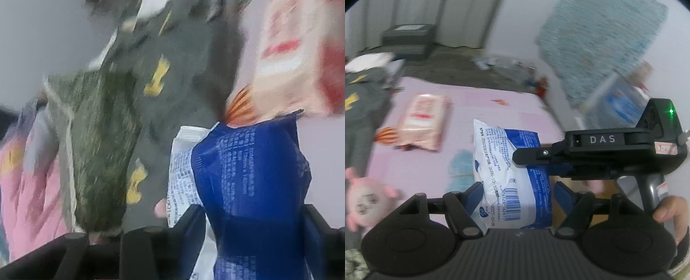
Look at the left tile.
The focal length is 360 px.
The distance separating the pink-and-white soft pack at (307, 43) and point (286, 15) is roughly 62 millimeters.
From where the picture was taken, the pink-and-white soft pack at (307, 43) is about 360 millimeters away.
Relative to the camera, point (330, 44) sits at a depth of 352 millimeters.
